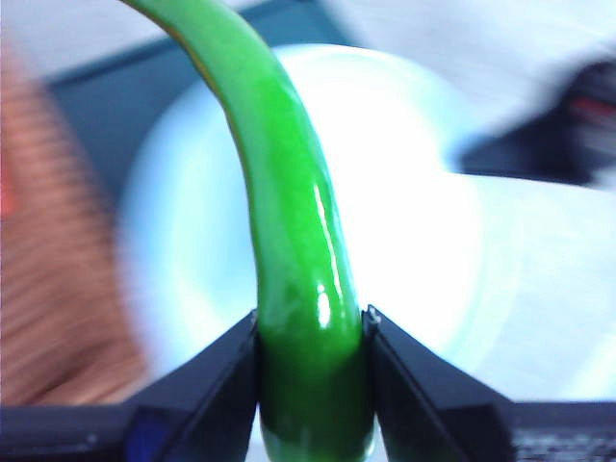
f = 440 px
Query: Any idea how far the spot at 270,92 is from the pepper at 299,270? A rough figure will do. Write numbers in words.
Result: forty-nine millimetres
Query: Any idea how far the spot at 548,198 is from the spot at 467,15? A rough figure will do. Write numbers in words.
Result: two hundred thirteen millimetres
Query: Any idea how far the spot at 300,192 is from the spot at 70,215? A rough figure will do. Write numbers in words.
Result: two hundred twenty-six millimetres
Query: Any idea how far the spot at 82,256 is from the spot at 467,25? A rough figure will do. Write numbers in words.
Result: four hundred twenty-seven millimetres
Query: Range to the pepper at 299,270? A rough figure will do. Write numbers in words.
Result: one hundred four millimetres
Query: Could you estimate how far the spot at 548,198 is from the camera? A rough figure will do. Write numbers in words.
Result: four hundred thirteen millimetres
